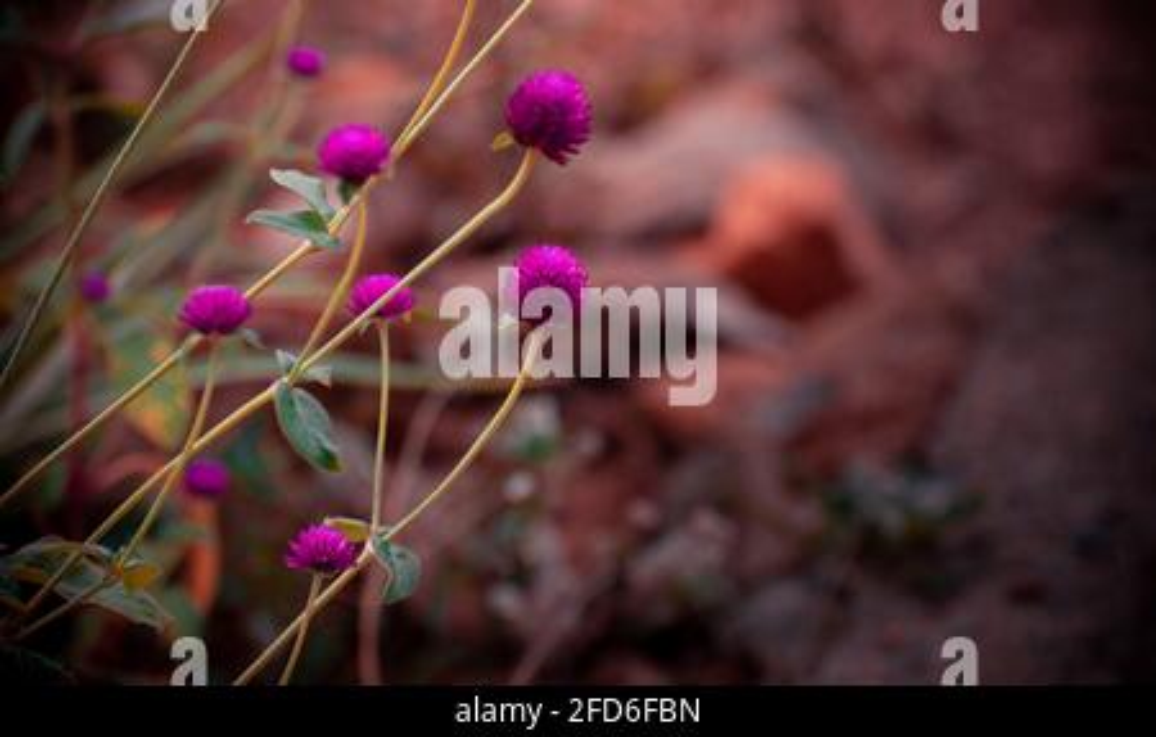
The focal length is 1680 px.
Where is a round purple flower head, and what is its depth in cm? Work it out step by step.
Location: (551, 114)
Opposite edges: (527, 78), (574, 155)
Size in pixels = √((574 - 527)² + (155 - 78)²) = 90 px
Real size ≈ 2.0 cm
Distance = focal length · real size / size in pixels = 1680 · 2.0 / 90 = 37.3 cm
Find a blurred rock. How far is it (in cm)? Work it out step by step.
Location: (795, 237)
Opposite edges: (720, 204), (895, 278)
Size in pixels = √((895 - 720)² + (278 - 204)²) = 190 px
Real size ≈ 9.8 cm
Distance = focal length · real size / size in pixels = 1680 · 9.8 / 190 = 86.7 cm
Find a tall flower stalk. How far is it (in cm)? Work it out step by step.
Location: (301, 371)
Opposite edges: (24, 607), (533, 165)
Size in pixels = √((533 - 24)² + (607 - 165)²) = 674 px
Real size ≈ 15.6 cm
Distance = focal length · real size / size in pixels = 1680 · 15.6 / 674 = 38.9 cm
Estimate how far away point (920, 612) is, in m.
0.63
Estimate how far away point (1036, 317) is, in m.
0.75
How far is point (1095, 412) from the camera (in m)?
0.68
